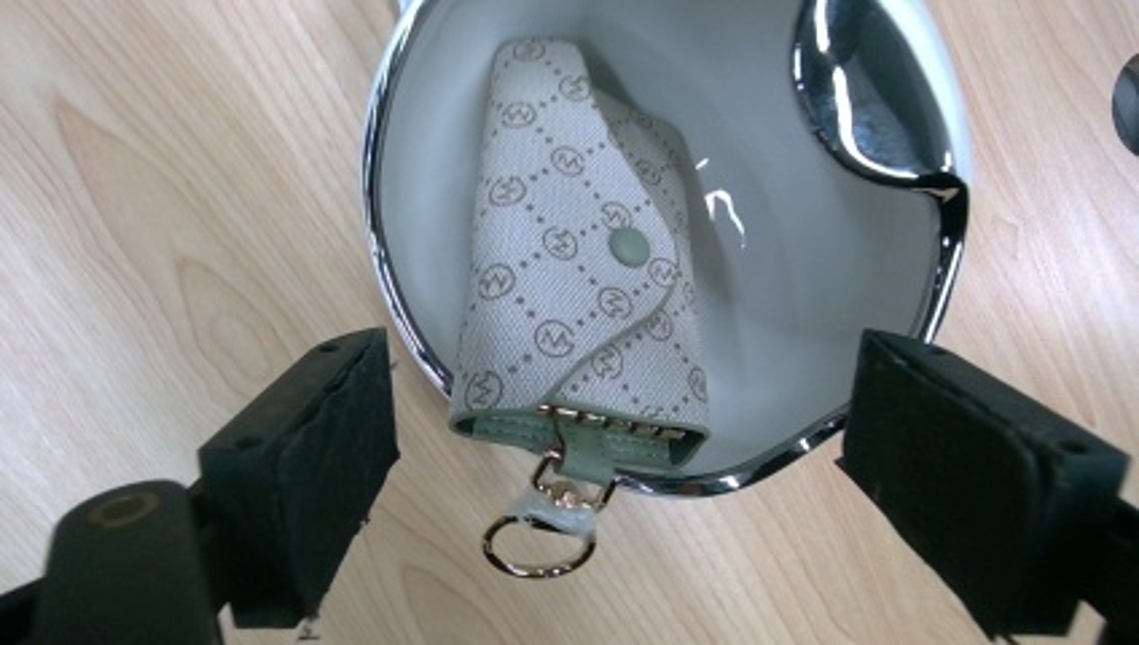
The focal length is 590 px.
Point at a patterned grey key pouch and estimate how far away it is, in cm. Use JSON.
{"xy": [578, 374], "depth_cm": 12.2}
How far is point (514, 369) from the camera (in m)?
0.117
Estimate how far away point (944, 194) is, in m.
0.109
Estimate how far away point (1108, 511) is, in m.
0.061
